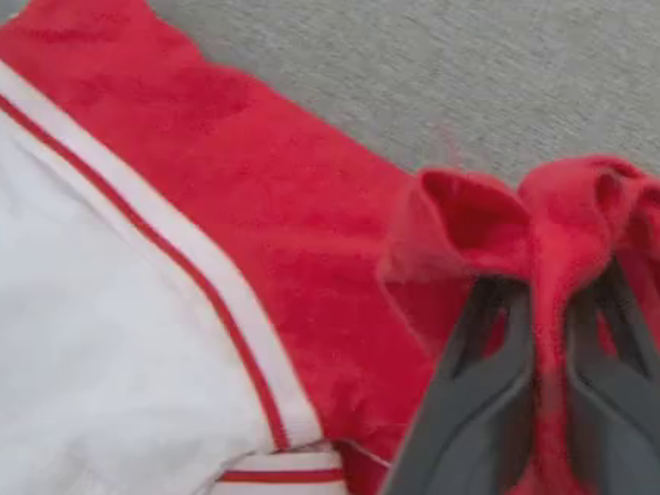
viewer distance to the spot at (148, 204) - 0.262 meters.
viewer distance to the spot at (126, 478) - 0.233 meters.
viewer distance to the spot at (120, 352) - 0.245 meters.
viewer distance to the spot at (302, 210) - 0.263 meters.
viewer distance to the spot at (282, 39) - 0.302 meters.
